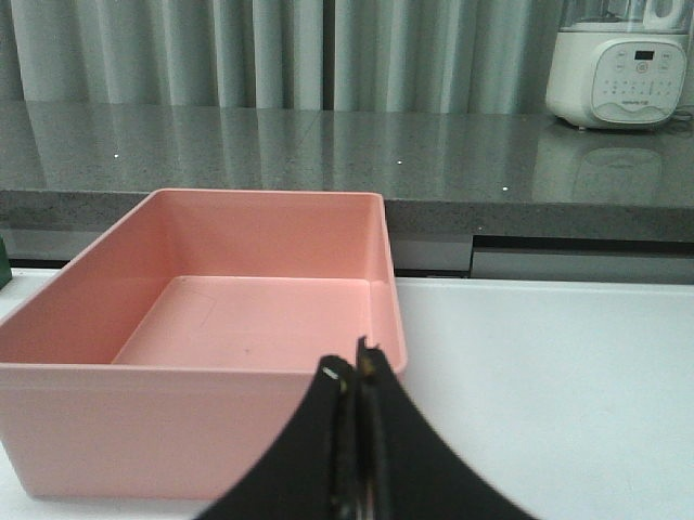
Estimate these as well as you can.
Operator: Of the two, the surface at [644, 228] and the surface at [342, 93], which one is farther back?
Robot: the surface at [342, 93]
Operator: Do you see a white appliance anywhere?
Robot: yes
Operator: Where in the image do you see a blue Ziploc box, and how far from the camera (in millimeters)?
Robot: This image doesn't seem to have a blue Ziploc box in it.
Operator: Which one is closer to the lens, the pink bin @ [163, 423] or the surface at [688, 442], in this image?
Robot: the pink bin @ [163, 423]
Operator: Tell me how far into the scene the surface at [373, 83] sits, measured from the camera.
Robot: approximately 1171 millimetres
